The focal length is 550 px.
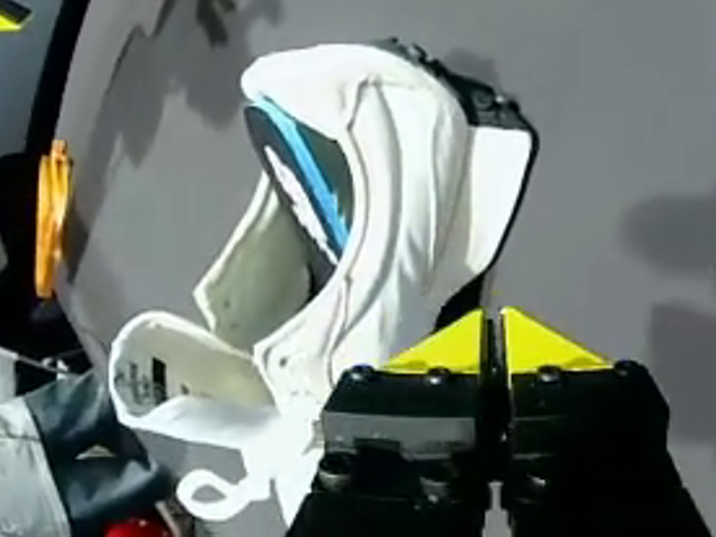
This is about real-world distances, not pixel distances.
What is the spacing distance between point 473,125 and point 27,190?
2.613m

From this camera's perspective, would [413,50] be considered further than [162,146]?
No

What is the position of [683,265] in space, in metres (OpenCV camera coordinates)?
(0.133, 0.005, 0.201)

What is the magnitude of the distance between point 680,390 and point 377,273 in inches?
5.42

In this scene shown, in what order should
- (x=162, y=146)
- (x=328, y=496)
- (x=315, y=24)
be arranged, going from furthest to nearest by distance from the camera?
(x=162, y=146), (x=315, y=24), (x=328, y=496)

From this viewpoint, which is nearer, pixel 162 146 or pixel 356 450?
pixel 356 450

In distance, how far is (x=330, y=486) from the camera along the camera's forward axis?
0.079 m

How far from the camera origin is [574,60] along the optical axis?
0.228 m

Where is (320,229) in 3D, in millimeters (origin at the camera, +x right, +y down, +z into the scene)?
(-15, -15, 222)

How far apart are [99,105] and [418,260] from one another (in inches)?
24.76

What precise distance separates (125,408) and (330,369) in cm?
8.0

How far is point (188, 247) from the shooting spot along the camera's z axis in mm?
478

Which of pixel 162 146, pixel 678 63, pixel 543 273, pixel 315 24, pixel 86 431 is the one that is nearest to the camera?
pixel 678 63

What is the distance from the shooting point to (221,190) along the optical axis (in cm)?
43.6

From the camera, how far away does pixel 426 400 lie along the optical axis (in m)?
0.086

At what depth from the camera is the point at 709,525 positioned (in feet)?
0.642

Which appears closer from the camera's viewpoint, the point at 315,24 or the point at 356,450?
the point at 356,450

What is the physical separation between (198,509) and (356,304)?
15.0 centimetres

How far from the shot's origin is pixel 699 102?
0.621 ft

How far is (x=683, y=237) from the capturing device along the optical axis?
0.656 feet

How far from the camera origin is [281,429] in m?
0.222

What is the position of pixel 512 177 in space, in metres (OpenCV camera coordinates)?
(0.070, -0.041, 0.242)

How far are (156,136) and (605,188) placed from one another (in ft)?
1.485
